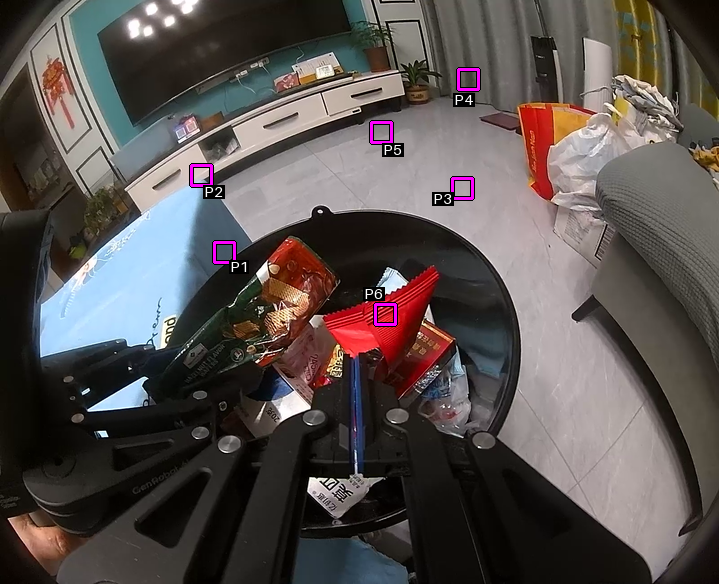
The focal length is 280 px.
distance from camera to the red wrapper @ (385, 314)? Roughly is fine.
Somewhere near 133 mm.
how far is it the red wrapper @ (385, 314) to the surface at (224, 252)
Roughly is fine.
~300 mm
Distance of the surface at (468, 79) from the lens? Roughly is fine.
Its depth is about 1573 mm.
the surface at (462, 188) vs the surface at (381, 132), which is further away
Farther: the surface at (381, 132)
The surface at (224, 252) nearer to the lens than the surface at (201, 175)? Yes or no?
yes
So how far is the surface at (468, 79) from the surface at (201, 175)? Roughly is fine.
Roughly 2098 mm.
